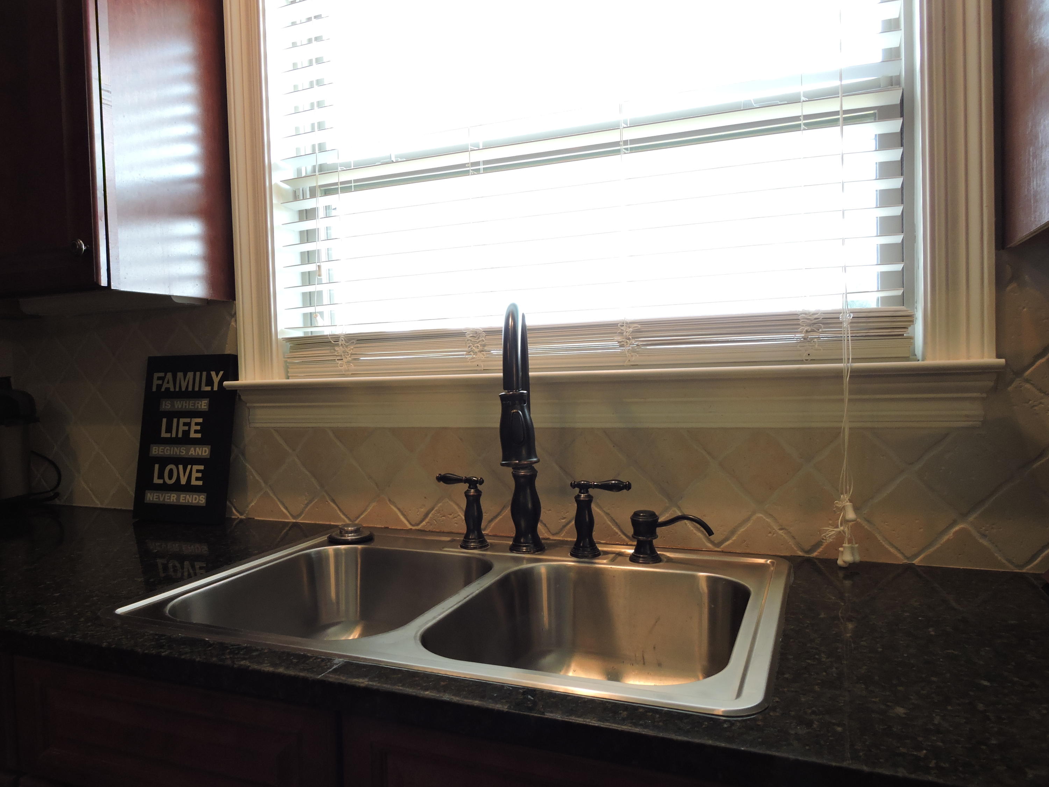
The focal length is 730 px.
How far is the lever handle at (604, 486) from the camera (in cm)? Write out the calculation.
Edge pixels: (571, 487), (631, 485)
Real size ≈ 9.7 cm
Size in pixels = sqrt((631 - 571)^2 + (487 - 485)^2) = 60 px
Distance = focal length * real size / size in pixels = 730 * 9.7 / 60 = 118.0 cm
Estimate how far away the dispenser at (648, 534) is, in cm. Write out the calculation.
Edge pixels: (632, 532), (713, 534)
Real size ≈ 12.4 cm
Size in pixels = sqrt((713 - 632)^2 + (534 - 532)^2) = 81 px
Distance = focal length * real size / size in pixels = 730 * 12.4 / 81 = 111.8 cm
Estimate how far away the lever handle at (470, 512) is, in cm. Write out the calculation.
Edge pixels: (459, 475), (465, 548)
Real size ≈ 12.9 cm
Size in pixels = sqrt((465 - 459)^2 + (548 - 475)^2) = 73 px
Distance = focal length * real size / size in pixels = 730 * 12.9 / 73 = 129.0 cm
